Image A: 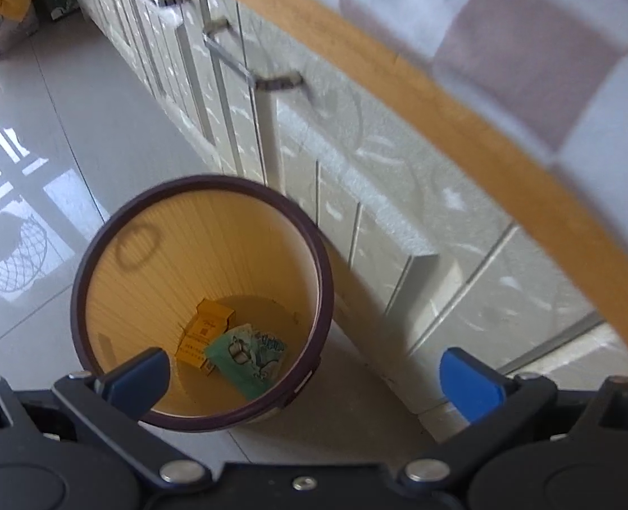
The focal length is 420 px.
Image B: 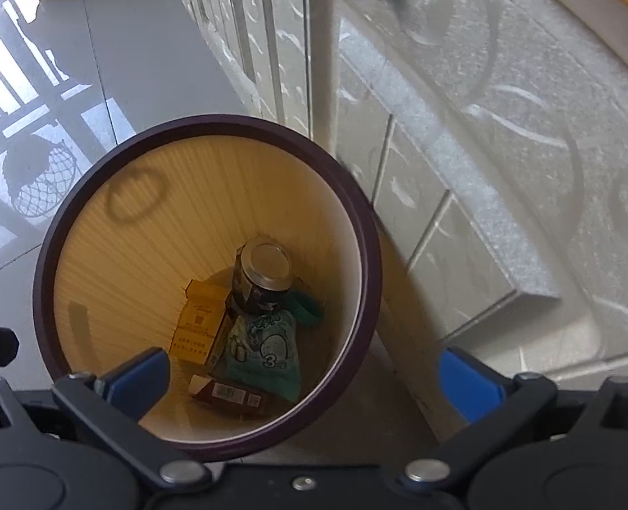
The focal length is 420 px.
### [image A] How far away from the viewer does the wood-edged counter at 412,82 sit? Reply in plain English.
Estimated at 0.128 meters.

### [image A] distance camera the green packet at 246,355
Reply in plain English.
Maybe 0.527 meters.

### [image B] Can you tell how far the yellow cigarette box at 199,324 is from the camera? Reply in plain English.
Its depth is about 0.477 meters.

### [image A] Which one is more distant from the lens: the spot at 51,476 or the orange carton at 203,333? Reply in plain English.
The orange carton at 203,333 is further.

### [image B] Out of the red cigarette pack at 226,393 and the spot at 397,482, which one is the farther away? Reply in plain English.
The red cigarette pack at 226,393.

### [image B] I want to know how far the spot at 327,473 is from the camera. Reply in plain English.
0.057 meters.

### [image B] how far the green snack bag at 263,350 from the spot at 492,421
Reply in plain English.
~0.381 meters

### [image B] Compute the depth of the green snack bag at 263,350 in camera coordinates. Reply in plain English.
Around 0.435 meters.

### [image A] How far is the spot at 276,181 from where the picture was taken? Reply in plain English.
0.409 meters.

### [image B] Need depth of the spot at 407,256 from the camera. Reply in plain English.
Maybe 0.255 meters.

